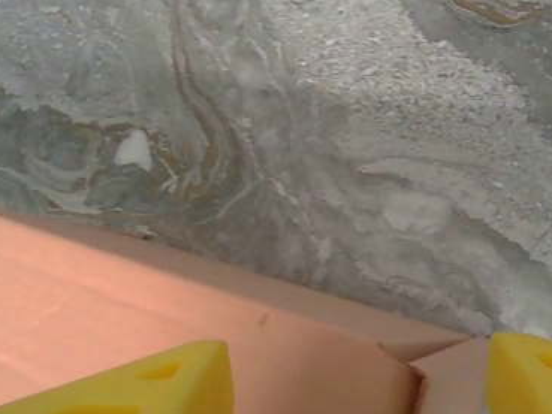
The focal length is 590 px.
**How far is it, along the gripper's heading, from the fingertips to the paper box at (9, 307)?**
3.7 centimeters

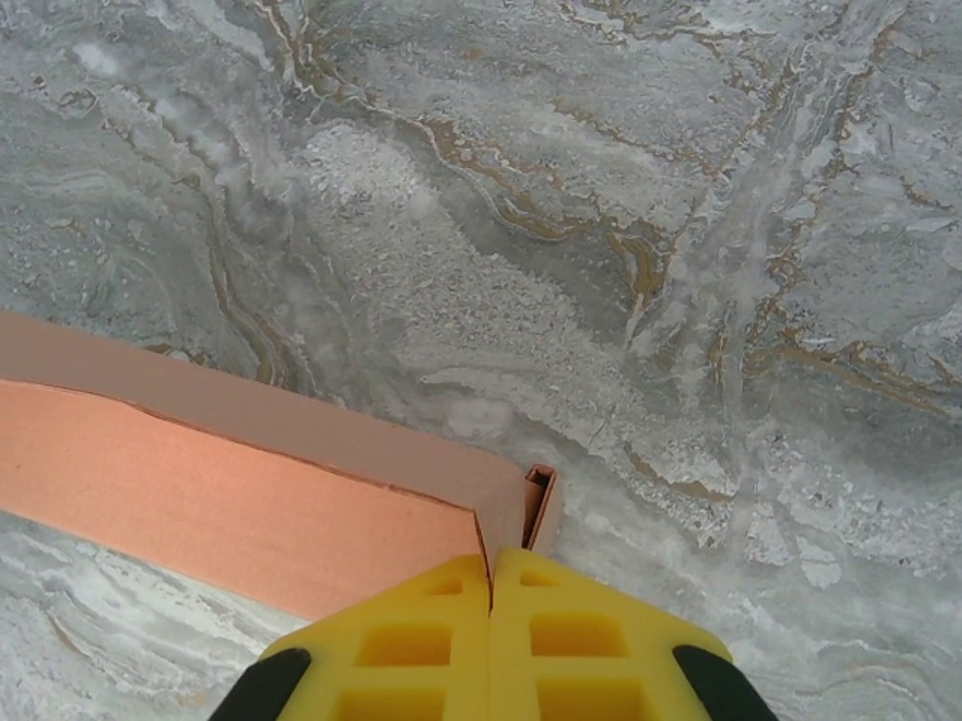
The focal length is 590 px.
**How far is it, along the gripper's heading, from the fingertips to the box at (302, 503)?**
2.9 centimeters

